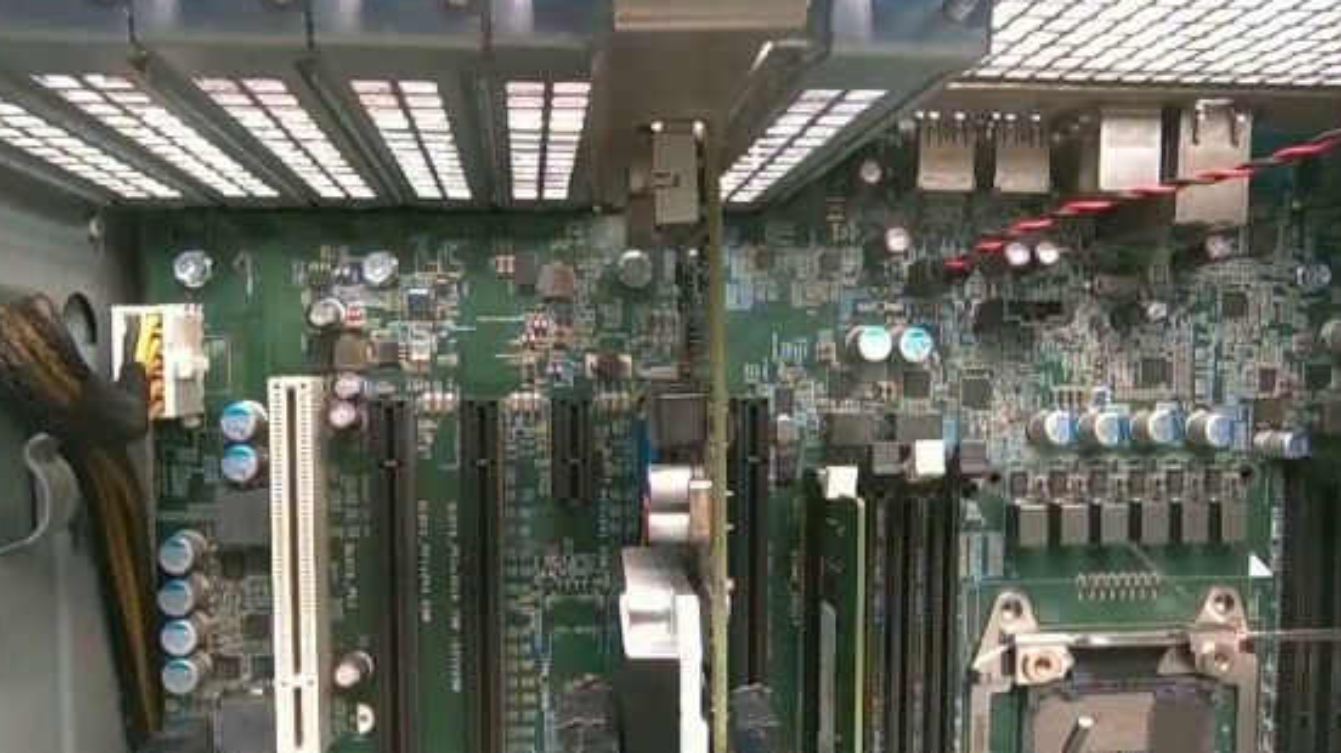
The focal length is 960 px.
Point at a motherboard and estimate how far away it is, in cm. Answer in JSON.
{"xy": [1014, 462], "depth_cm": 23.3}
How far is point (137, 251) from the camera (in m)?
0.217
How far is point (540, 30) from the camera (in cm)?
11.3
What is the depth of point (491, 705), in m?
0.222
